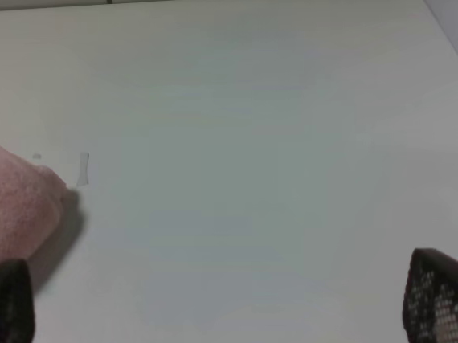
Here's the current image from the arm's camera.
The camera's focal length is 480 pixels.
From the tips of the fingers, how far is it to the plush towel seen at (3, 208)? 303 mm from the fingertips.
